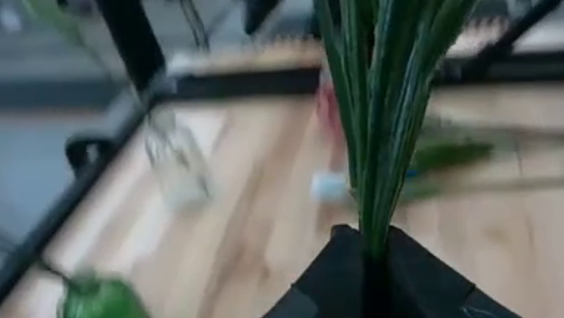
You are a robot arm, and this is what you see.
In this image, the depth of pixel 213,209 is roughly 57.9 cm.
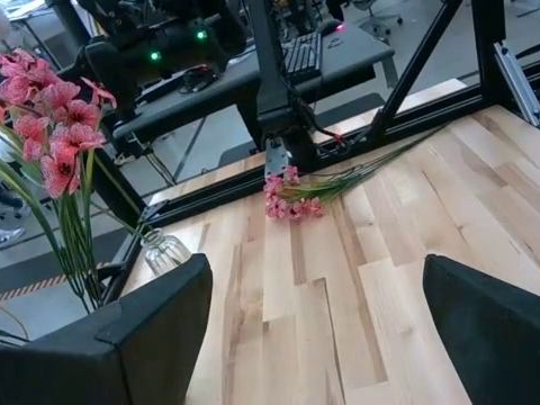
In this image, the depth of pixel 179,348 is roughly 8.2 cm.
